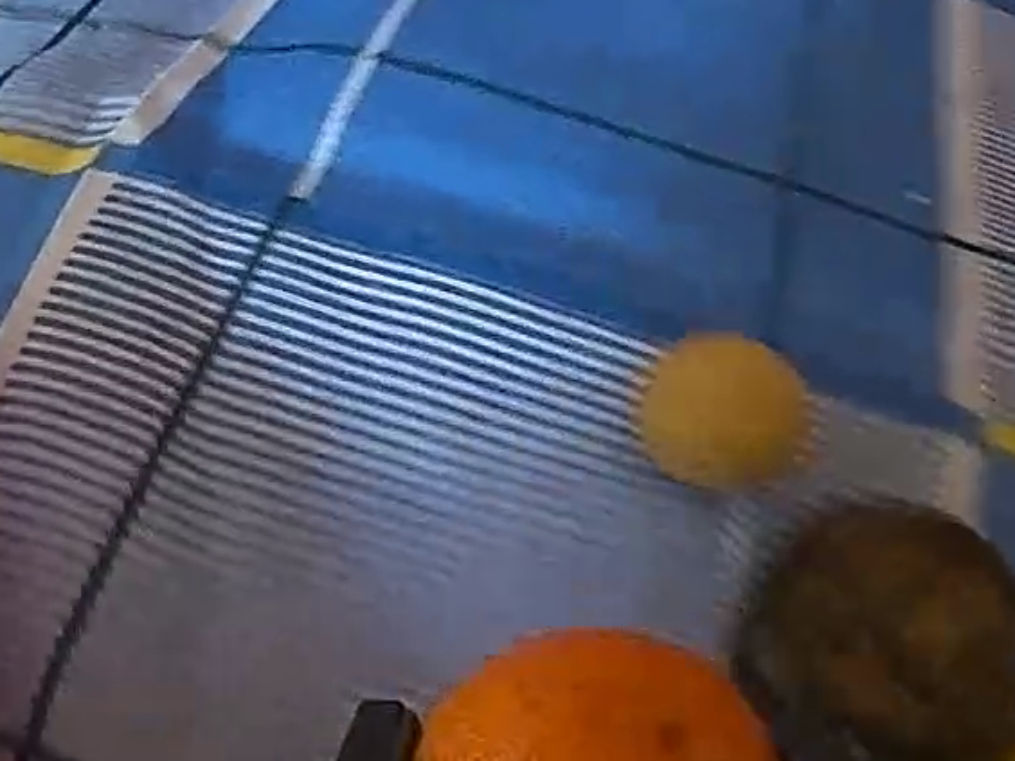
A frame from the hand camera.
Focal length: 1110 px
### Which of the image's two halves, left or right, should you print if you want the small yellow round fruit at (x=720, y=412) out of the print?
left

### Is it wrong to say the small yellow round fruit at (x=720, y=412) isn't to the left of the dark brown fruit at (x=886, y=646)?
yes

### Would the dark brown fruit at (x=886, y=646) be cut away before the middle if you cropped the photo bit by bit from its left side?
no

